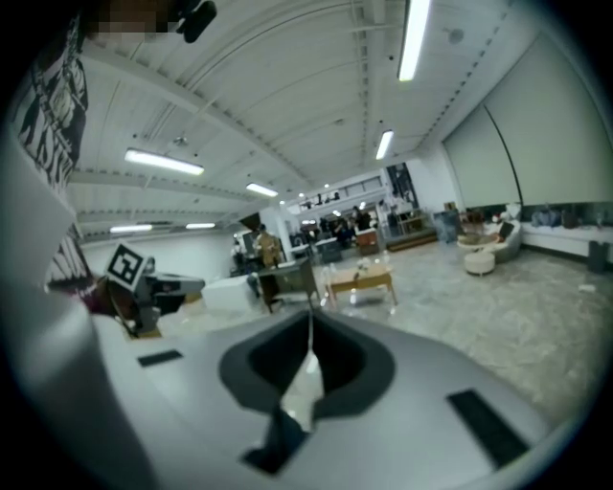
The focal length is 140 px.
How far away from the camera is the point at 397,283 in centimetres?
203.2

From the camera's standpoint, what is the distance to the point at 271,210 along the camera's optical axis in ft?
18.284

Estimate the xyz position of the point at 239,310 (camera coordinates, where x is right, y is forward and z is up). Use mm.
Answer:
(-1464, 2640, -1442)

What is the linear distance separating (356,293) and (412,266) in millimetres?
1304

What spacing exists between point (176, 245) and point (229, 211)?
8.104ft

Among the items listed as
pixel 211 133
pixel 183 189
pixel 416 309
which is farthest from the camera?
pixel 183 189

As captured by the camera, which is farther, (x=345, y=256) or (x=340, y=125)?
(x=345, y=256)

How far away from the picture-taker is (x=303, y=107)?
5.401 feet

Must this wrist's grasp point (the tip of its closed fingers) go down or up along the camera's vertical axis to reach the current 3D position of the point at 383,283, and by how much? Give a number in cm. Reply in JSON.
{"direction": "down", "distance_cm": 44.4}

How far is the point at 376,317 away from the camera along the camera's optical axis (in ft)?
4.778

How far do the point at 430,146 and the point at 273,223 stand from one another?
589.2cm

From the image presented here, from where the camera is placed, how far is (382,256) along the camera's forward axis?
3.771 m

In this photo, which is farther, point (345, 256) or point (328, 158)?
point (345, 256)

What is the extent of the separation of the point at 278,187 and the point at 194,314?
14.267 ft

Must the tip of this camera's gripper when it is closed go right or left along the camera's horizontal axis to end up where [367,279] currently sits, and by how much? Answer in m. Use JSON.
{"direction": "right", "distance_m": 0.667}

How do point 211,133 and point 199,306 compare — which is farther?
point 199,306

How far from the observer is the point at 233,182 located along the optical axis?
3.228 m

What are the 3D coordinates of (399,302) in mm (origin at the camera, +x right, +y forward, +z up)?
(1111, 1548, -772)

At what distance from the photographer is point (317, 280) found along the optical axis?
339.0 centimetres

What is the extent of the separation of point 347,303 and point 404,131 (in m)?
3.975

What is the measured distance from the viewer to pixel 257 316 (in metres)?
2.251

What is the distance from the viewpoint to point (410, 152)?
369.5 cm

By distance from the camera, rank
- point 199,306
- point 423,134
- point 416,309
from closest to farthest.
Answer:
1. point 416,309
2. point 423,134
3. point 199,306

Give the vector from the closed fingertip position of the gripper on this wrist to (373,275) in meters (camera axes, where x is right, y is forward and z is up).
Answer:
(0.740, 1.486, -0.349)

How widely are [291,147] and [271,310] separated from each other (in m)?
3.095

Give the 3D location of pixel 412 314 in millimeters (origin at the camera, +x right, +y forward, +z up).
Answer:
(1091, 1260, -789)

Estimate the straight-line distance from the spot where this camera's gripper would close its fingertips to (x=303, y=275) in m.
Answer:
1.963
